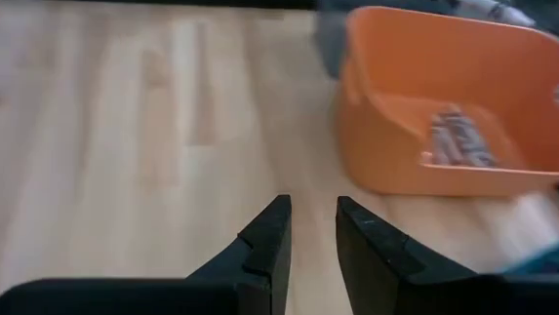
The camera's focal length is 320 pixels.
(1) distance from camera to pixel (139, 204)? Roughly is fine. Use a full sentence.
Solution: The camera is separated from pixel (139, 204) by 12 in.
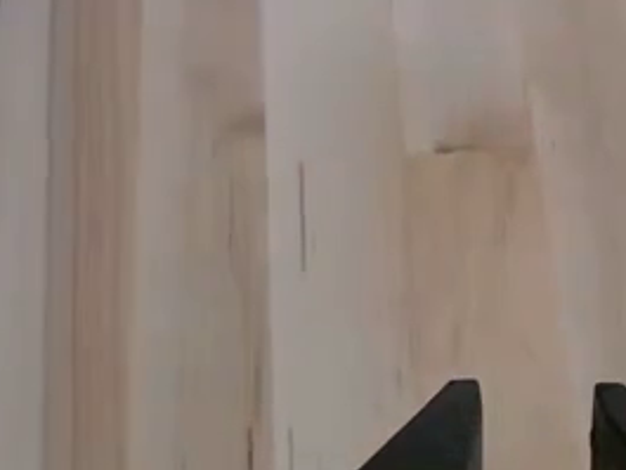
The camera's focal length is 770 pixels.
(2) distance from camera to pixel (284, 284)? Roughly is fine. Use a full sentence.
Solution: The camera is separated from pixel (284, 284) by 10 in.
